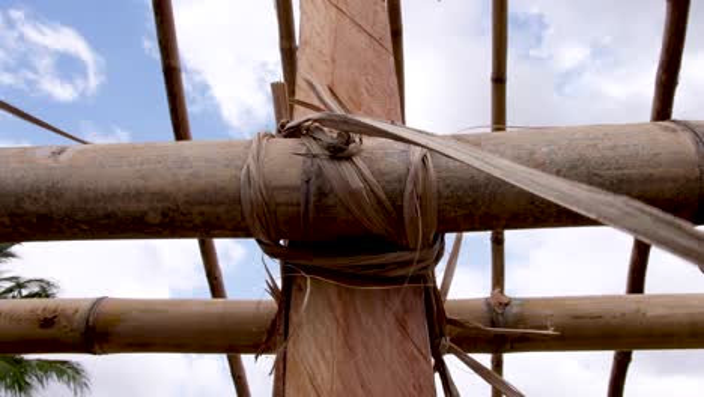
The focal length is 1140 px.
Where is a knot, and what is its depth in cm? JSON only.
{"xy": [360, 199], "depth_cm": 92.7}
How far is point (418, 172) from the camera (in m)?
0.937
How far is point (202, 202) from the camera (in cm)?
96.0
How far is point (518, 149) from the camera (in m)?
0.958
